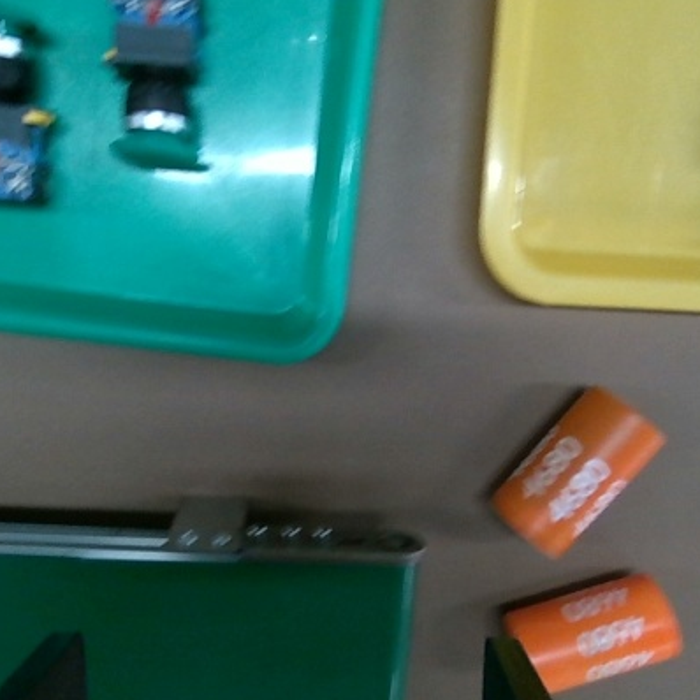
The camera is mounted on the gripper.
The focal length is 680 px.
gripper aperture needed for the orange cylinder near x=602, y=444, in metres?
about 0.045 metres
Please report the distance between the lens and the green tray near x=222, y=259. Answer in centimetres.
about 33.3 centimetres
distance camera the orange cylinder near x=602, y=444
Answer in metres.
about 0.330 metres
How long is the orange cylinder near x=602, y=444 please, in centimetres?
about 8.3 centimetres
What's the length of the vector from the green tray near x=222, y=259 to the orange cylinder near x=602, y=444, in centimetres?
about 20.6 centimetres
